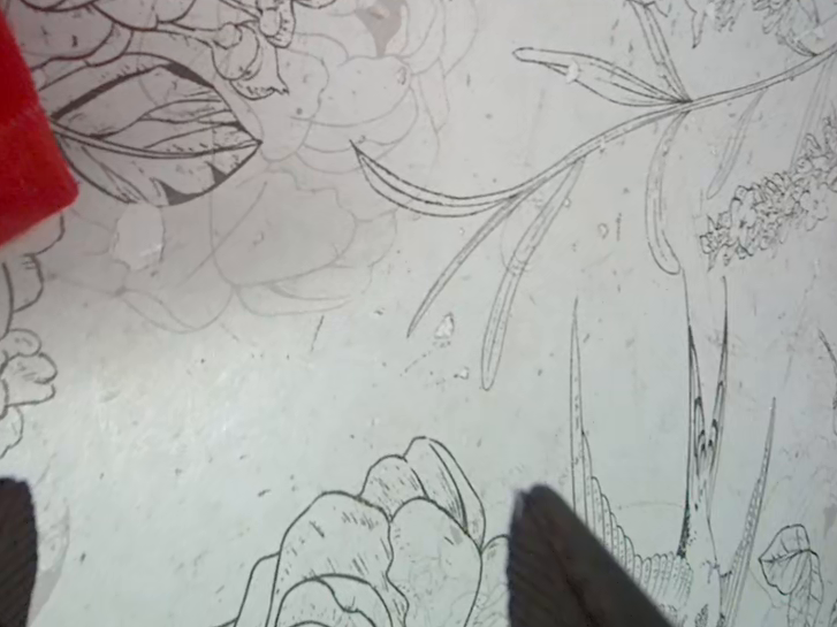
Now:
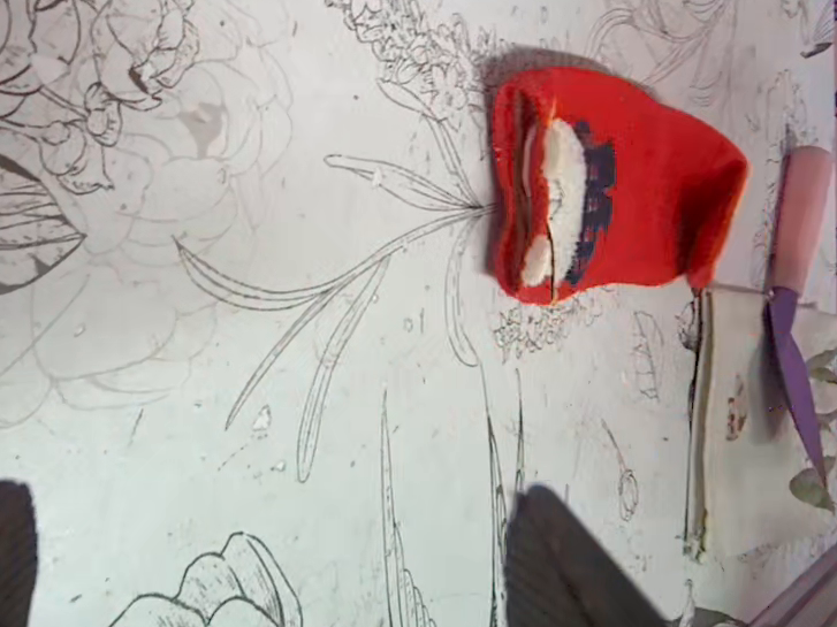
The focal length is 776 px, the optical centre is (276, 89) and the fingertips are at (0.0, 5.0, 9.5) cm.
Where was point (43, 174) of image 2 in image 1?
[216, 79]
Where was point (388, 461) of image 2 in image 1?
[577, 371]
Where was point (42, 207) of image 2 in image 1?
[216, 114]
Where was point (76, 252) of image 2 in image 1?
[252, 159]
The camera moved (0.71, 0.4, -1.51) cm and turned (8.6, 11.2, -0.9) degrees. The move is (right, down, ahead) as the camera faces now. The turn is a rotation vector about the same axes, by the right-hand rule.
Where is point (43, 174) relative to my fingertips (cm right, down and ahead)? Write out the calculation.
Same point in image 1: (216, 79)
Lens distortion: small, but non-square pixels can throw off triangulation
Depth by eye ≈ 16.4 cm
Right of the camera = (x - centre x) * depth / focal length = (43 - 276) * 16.4 / 776 = -4.9 cm
Down from the camera = (y - centre y) * depth / focal length = (174 - 89) * 16.4 / 776 = 1.8 cm
Offset = (right, down, depth) - fingertips = (-4.9, 1.8, 16.4) - (0.0, 5.0, 9.5) = (-4.9, -3.2, 6.9) cm
Would closing now pinch that exact spot? no
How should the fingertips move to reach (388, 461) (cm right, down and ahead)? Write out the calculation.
Same point in image 1: (577, 371)
Lens distortion: small, but non-square pixels can throw off triangulation
Depth by eye ≈ 23.6 cm
Right of the camera ≈ 3.4 cm
Down from the camera ≈ 10.6 cm
Offset = (right, down, depth) - fingertips = (3.4, 10.6, 23.6) - (0.0, 5.0, 9.5) = (3.4, 5.6, 14.1) cm
Would closing now pinch that exact spot? no
